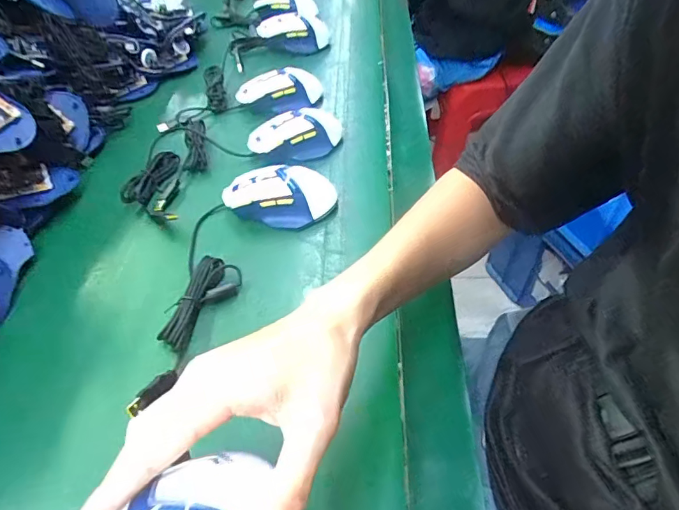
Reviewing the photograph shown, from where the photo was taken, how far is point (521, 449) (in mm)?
361

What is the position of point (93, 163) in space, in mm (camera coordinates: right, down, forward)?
(-313, -116, 596)

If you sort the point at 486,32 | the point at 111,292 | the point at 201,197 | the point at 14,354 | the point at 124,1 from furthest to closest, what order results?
1. the point at 486,32
2. the point at 124,1
3. the point at 201,197
4. the point at 111,292
5. the point at 14,354

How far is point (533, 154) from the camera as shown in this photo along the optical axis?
33.4 cm

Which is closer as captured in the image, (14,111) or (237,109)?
(14,111)

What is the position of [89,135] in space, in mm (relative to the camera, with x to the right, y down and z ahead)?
(-320, -153, 599)

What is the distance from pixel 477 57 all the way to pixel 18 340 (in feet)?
3.78

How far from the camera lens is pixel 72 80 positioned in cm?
62.7

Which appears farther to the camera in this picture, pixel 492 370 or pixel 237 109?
pixel 237 109

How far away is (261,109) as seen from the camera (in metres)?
0.66

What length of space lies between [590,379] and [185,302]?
0.34 meters

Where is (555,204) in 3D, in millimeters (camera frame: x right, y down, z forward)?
(175, -41, 383)

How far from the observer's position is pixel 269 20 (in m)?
0.79

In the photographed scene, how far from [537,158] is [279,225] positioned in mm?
264

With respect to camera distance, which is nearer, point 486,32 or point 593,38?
point 593,38

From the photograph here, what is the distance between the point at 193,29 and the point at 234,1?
203 mm

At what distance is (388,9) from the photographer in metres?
0.95

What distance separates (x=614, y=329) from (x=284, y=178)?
336 millimetres

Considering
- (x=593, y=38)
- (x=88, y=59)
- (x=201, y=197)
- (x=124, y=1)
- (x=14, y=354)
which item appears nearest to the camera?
(x=593, y=38)

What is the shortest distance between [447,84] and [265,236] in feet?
2.90

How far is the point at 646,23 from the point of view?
236 millimetres

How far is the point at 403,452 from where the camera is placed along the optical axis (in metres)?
0.35

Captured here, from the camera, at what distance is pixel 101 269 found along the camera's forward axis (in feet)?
1.60
